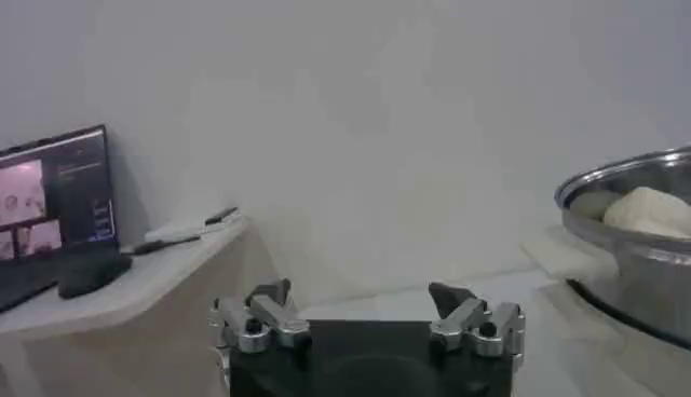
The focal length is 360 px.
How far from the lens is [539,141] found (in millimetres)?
621

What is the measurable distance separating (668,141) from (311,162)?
23.85 inches

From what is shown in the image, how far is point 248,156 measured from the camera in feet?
2.286

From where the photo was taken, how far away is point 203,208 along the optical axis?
0.728 metres

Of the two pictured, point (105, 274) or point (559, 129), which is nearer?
point (105, 274)

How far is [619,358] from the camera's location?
28.4 cm

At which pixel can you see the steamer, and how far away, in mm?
[637,252], 242 mm

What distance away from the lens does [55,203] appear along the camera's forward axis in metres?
0.716

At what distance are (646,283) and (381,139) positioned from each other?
0.470 meters

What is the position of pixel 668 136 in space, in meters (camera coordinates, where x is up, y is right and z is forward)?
(0.109, 0.528, 0.580)

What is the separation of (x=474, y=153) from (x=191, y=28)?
22.72 inches

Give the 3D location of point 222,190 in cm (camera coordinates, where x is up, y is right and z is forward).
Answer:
(2.6, -24.8, 71.5)

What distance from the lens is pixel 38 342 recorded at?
2.755 ft

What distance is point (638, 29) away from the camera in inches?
22.30

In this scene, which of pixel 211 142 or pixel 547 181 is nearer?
pixel 547 181

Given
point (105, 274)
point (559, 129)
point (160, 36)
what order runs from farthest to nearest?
point (160, 36), point (559, 129), point (105, 274)

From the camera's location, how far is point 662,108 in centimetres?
57.7

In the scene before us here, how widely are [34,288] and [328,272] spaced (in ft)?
1.546
